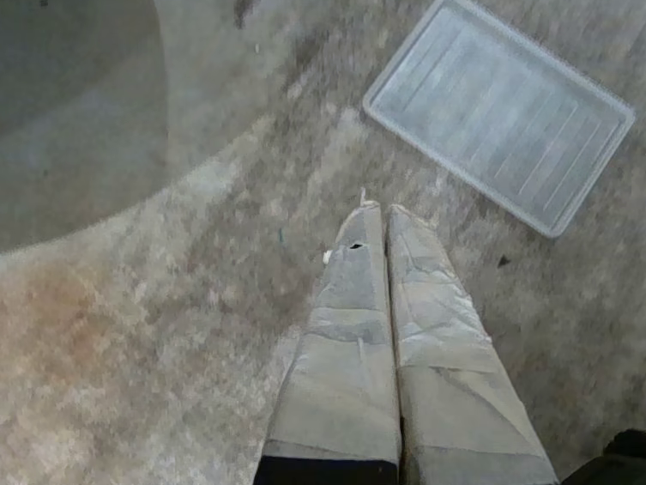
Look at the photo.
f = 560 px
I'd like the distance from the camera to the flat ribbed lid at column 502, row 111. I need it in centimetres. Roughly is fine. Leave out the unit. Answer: 64
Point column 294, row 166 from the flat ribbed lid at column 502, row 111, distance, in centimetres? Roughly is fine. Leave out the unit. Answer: 25
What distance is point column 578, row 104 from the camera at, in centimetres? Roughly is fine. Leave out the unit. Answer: 64
